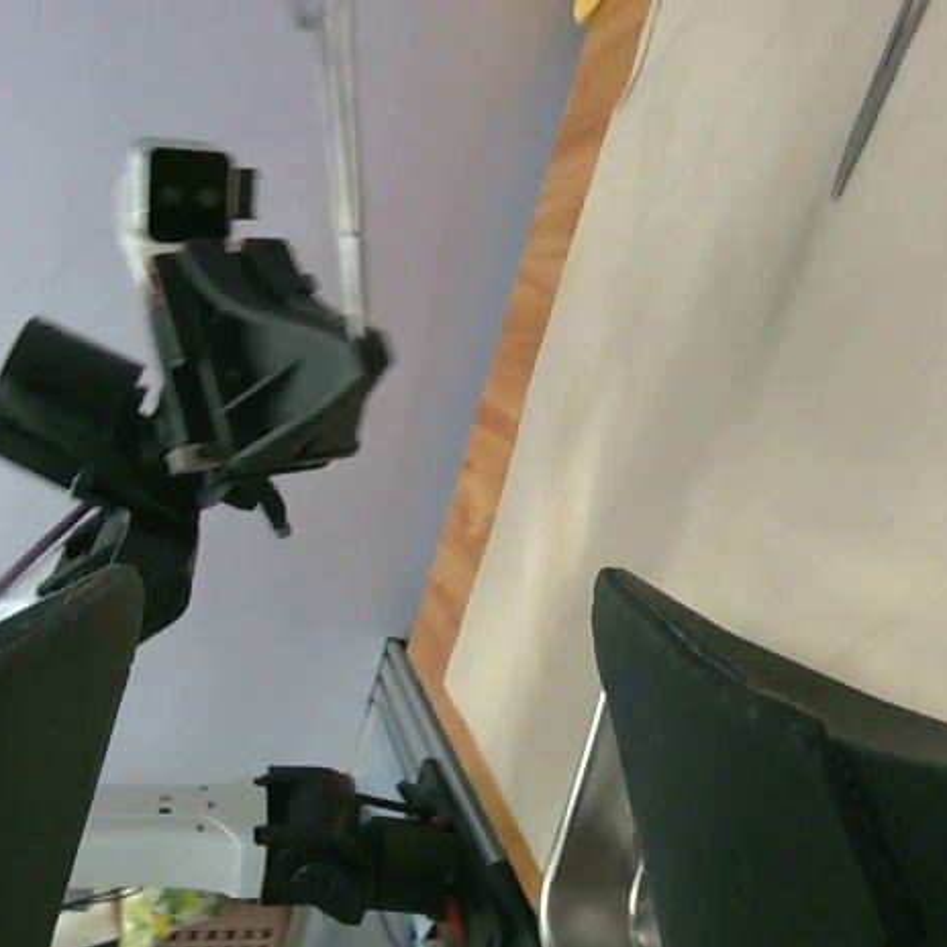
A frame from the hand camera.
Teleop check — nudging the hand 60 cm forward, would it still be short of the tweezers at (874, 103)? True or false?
False

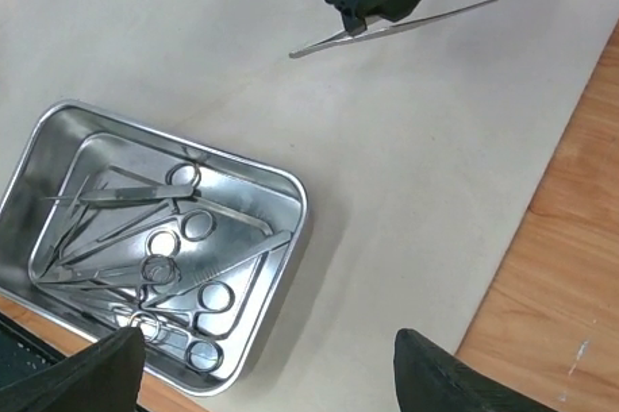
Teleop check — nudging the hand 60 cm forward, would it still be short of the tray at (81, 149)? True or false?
False

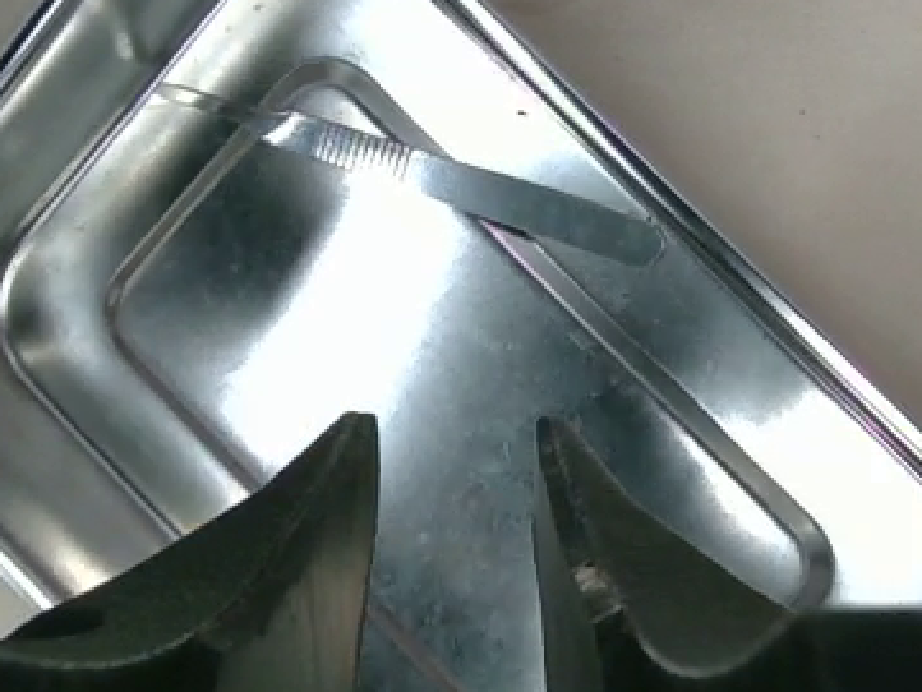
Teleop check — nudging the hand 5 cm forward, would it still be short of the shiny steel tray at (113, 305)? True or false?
True

